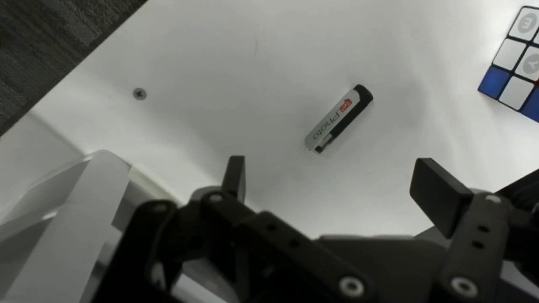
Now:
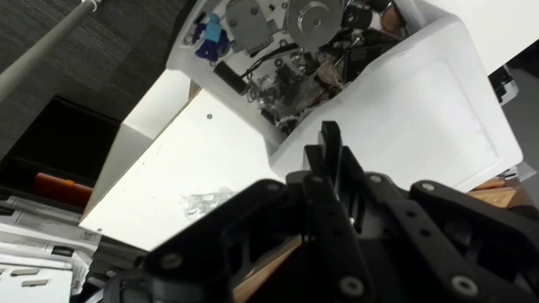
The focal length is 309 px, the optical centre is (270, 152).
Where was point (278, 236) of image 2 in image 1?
on the gripper
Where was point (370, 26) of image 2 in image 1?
out of view
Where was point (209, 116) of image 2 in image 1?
out of view
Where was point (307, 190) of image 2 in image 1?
on the gripper
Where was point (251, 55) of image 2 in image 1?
out of view
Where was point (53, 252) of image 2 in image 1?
out of view
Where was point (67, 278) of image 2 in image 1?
out of view
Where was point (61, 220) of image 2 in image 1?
out of view
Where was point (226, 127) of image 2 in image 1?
out of view
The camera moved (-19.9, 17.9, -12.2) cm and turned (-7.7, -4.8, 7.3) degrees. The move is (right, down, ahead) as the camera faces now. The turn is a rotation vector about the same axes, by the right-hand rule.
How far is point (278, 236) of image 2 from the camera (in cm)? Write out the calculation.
Match in image 1: it moves with the camera, so can't triangulate
Depth by eye ≈ 12.3 cm
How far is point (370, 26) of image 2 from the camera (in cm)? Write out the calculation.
Match in image 1: out of view, so can't triangulate
Depth by eye ≈ 25.5 cm
